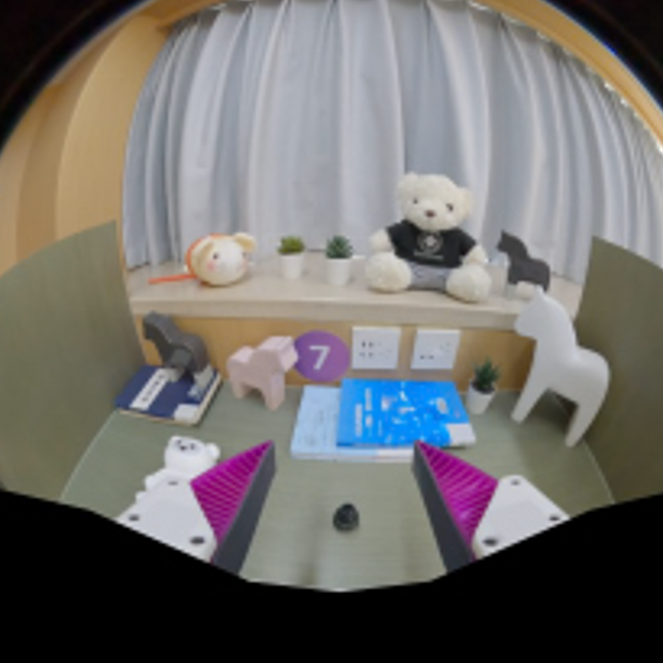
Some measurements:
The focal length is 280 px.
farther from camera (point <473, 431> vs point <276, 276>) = point <276, 276>
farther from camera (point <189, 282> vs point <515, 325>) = point <189, 282>
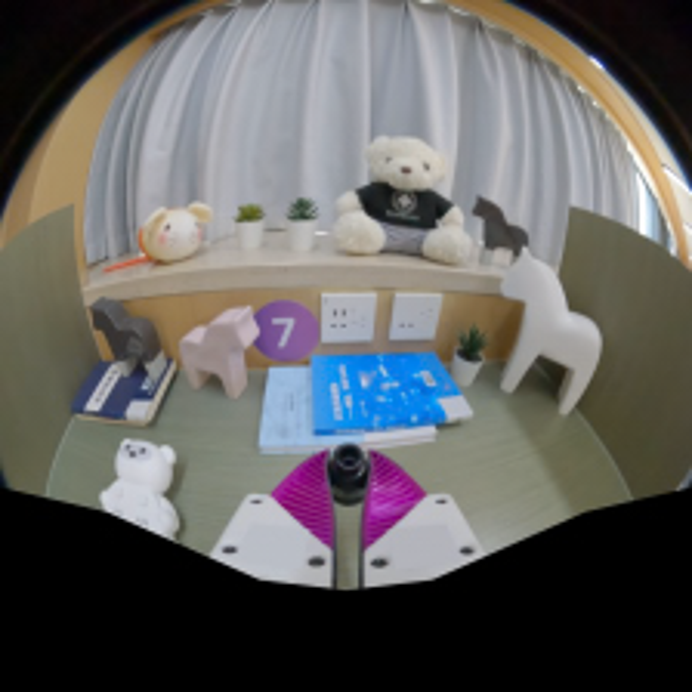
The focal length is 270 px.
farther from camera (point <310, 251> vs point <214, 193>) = point <214, 193>
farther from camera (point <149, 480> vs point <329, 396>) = point <329, 396>
